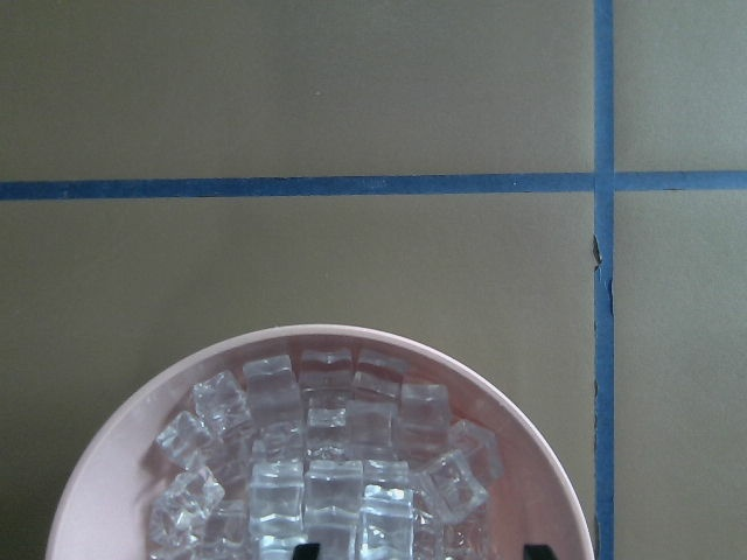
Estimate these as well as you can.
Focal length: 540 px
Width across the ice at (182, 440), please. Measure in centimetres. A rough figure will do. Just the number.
2

